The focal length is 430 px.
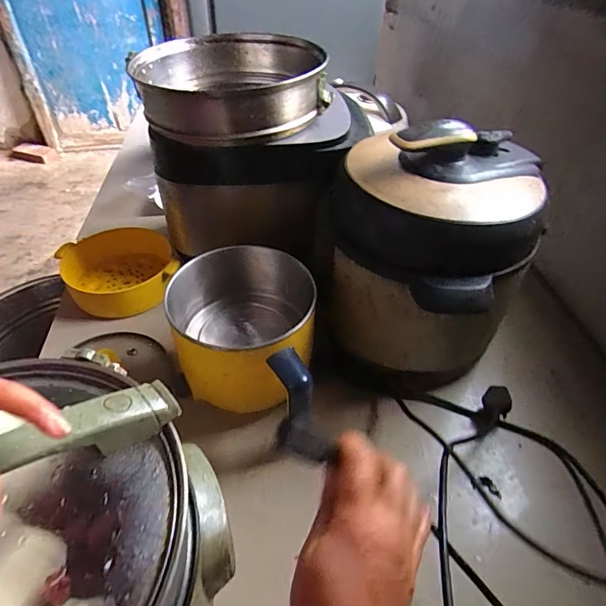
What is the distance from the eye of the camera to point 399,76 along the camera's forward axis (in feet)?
4.591

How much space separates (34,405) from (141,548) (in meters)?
0.101

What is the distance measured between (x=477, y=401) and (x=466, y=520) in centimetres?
15.4

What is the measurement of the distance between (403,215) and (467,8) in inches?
34.68

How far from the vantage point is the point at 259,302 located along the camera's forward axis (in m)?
0.587

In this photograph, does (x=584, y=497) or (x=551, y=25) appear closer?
(x=584, y=497)

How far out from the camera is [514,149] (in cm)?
52.0

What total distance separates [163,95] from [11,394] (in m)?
0.410

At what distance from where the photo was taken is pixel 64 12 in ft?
7.192

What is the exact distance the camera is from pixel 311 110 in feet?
1.874

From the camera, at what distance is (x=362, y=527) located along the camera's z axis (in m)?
0.239

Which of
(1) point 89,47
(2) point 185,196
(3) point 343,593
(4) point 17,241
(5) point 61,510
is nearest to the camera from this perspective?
(3) point 343,593

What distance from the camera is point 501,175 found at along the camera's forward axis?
48.0cm

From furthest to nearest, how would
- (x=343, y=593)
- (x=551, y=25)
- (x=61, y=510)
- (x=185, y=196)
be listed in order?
(x=551, y=25) > (x=185, y=196) > (x=61, y=510) > (x=343, y=593)

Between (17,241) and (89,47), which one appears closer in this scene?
(17,241)

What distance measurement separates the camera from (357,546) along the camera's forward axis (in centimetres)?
23.4

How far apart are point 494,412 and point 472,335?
0.327 ft

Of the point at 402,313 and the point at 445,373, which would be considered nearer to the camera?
the point at 402,313

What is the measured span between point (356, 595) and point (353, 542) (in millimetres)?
24

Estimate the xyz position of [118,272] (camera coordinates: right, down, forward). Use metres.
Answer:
(-0.309, -0.051, 0.723)

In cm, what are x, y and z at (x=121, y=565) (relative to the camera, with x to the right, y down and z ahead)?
(-10.1, 14.5, 23.9)

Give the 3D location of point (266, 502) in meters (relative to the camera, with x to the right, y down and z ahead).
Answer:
(-0.038, 0.212, 0.458)

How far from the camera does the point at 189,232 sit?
2.086 feet
